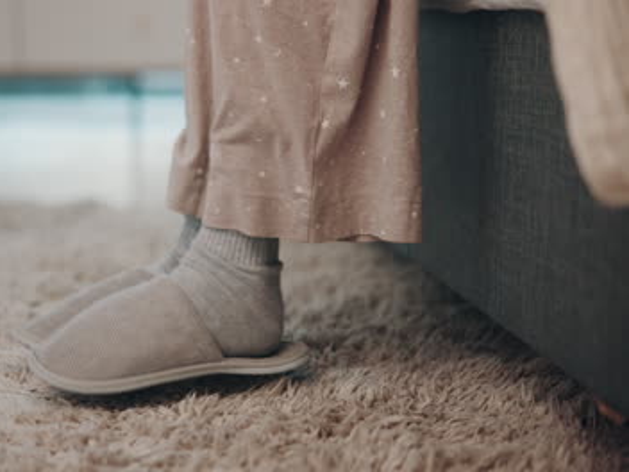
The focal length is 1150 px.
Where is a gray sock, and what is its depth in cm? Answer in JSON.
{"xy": [234, 288], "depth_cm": 108.0}
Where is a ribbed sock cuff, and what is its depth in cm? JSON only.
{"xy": [238, 245], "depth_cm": 108.2}
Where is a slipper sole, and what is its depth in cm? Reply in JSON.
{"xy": [233, 367], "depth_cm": 108.0}
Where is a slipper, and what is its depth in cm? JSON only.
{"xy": [147, 344], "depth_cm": 104.9}
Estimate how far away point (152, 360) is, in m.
1.048
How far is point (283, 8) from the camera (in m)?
1.013
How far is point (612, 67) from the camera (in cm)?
76.9
